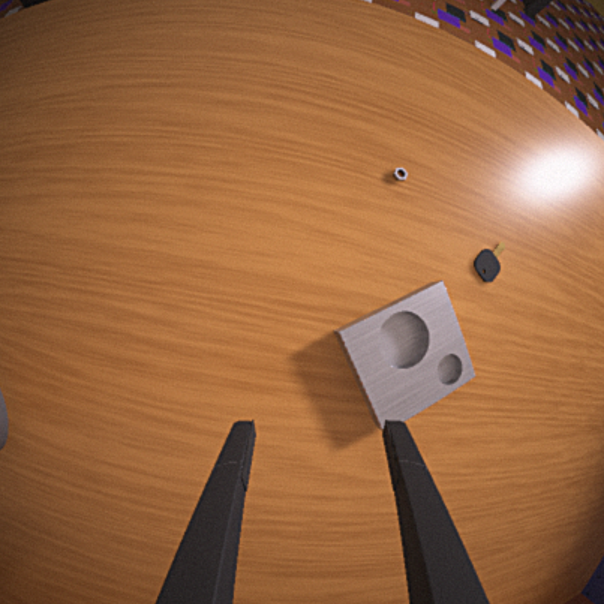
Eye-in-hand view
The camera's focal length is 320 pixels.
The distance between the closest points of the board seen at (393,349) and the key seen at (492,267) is 4 cm.
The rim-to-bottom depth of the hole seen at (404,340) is 1 cm.
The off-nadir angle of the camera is 8 deg.
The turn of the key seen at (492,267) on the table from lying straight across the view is 45 deg.
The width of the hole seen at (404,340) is 4 cm.
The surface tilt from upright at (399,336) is 90 deg.
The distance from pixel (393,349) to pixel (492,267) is 12 cm.
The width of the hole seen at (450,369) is 2 cm.
